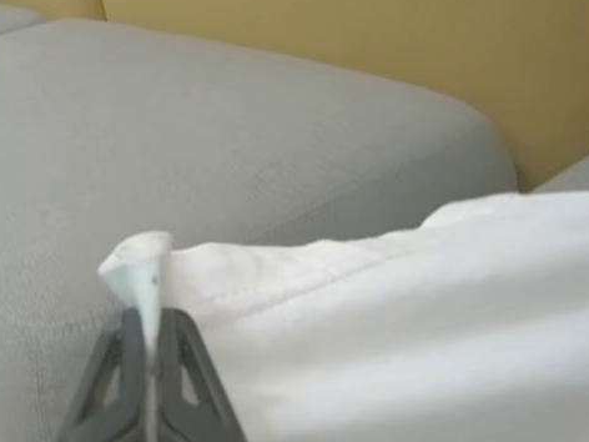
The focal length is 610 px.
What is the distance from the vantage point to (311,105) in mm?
672

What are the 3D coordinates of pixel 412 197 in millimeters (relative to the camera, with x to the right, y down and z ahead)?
(102, -19, 594)

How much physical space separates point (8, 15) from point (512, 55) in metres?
1.316

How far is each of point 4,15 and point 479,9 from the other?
128.5cm

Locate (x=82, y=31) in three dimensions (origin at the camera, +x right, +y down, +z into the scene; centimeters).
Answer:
(-39.6, -36.1, 112.8)

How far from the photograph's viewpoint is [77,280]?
0.448 m

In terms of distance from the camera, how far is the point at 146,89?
75.5cm

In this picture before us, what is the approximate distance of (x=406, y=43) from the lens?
0.789 metres

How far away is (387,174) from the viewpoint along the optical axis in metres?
0.585

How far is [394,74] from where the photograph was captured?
816 millimetres

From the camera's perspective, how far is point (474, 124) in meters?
0.677

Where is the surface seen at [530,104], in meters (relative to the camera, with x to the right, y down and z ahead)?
(0.235, -0.117, 0.707)

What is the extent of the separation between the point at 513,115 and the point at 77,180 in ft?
1.516

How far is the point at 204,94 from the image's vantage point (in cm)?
71.6

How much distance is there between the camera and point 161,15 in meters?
1.206

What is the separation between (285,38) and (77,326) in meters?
0.643
